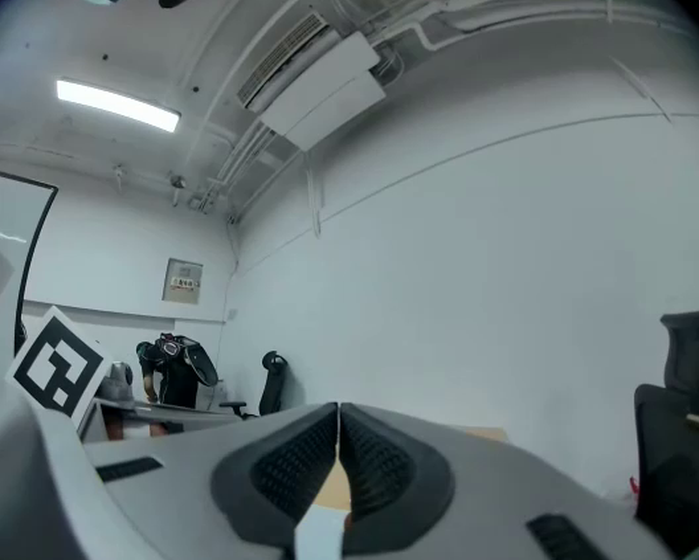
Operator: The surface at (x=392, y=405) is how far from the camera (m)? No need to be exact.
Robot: Estimated at 1.0 metres.
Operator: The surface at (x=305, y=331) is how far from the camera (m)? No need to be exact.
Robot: Estimated at 1.6 metres.
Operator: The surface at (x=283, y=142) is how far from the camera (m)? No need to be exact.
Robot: Estimated at 2.1 metres.
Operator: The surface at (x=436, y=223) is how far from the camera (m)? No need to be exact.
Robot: Estimated at 1.1 metres.
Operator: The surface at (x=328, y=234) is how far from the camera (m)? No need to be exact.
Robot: Estimated at 1.6 metres.
